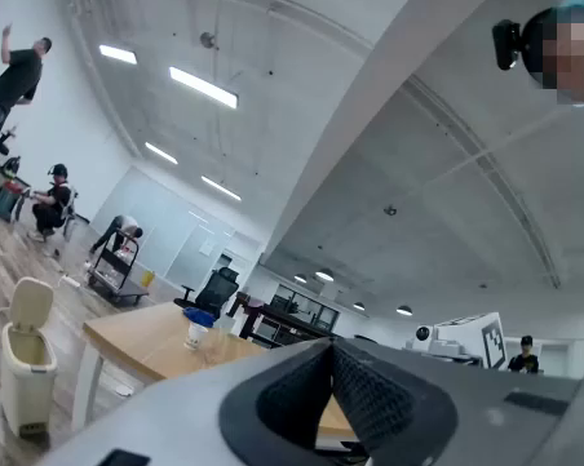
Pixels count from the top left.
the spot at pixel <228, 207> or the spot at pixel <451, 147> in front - the spot at pixel <451, 147>
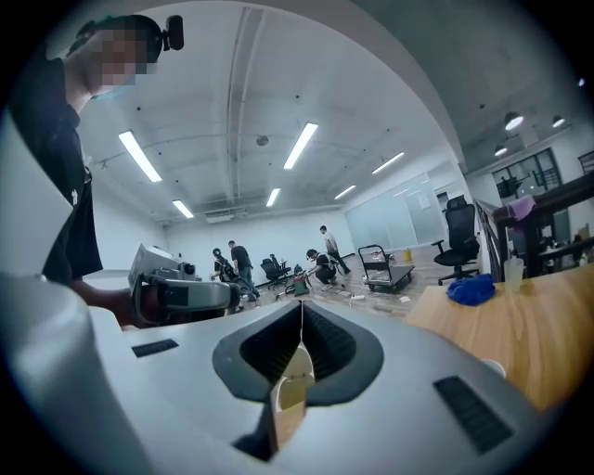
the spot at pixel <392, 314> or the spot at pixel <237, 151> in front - the spot at pixel <392, 314>
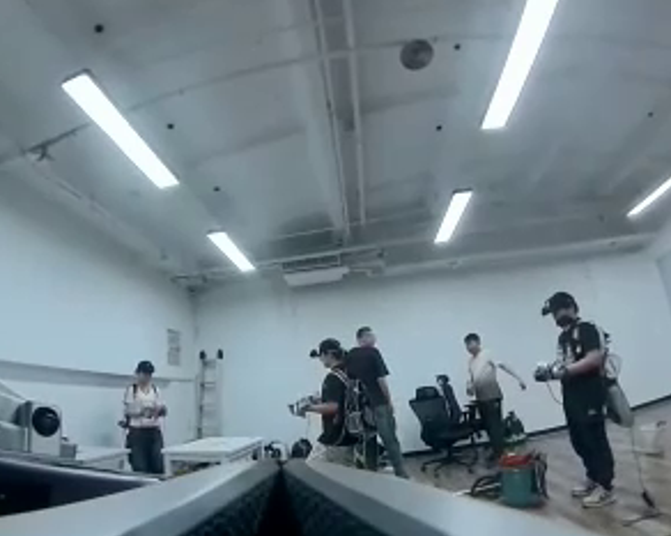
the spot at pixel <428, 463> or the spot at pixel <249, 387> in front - the spot at pixel <428, 463>
